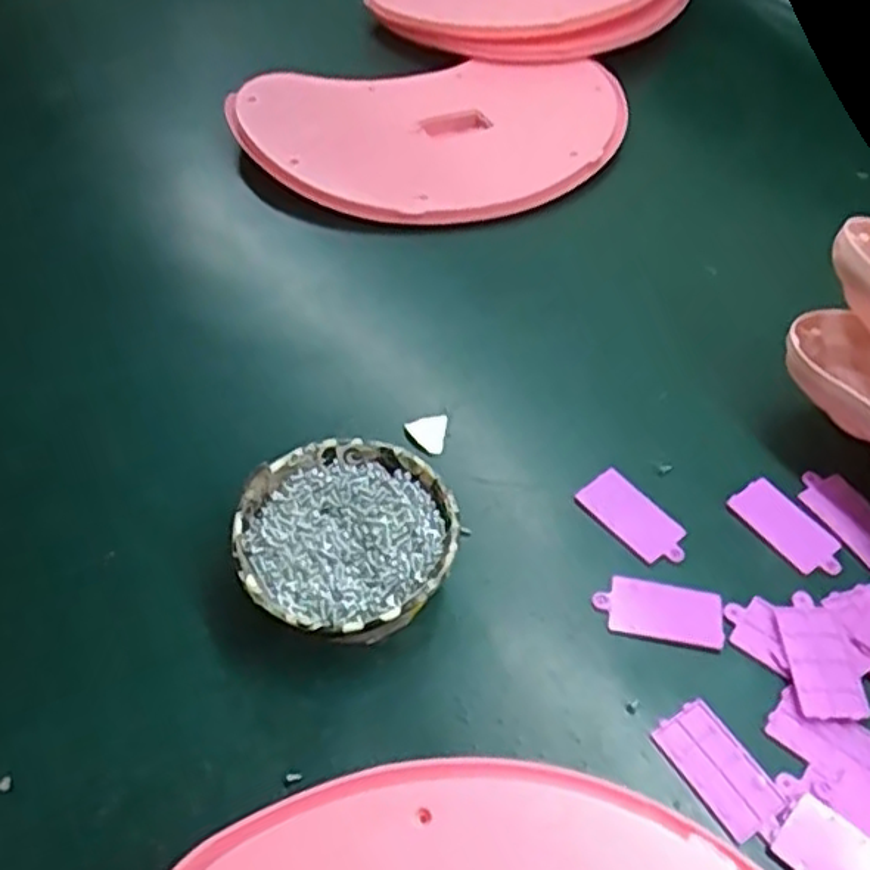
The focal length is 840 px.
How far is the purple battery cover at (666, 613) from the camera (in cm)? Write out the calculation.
Edge pixels: (591, 599), (723, 623)
Physical span ≈ 7.2 cm
Span in pixels = √((723 - 591)² + (623 - 599)²) = 134 px
Distance = focal length × physical span / span in pixels = 840 × 7.2 / 134 = 45.1 cm
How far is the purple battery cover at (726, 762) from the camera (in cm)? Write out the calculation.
Edge pixels: (672, 716), (770, 834)
Physical span ≈ 7.3 cm
Span in pixels = √((770 - 672)² + (834 - 716)²) = 153 px
Distance = focal length × physical span / span in pixels = 840 × 7.3 / 153 = 40.1 cm
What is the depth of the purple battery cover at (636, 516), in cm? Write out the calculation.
Edge pixels: (590, 481), (681, 561)
Physical span ≈ 7.0 cm
Span in pixels = √((681 - 590)² + (561 - 481)²) = 121 px
Distance = focal length × physical span / span in pixels = 840 × 7.0 / 121 = 48.6 cm
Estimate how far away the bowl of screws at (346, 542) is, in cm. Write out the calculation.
Edge pixels: (231, 540), (459, 540)
Physical span ≈ 12.3 cm
Span in pixels = 459 - 231 = 228 px
Distance = focal length × physical span / span in pixels = 840 × 12.3 / 228 = 45.3 cm
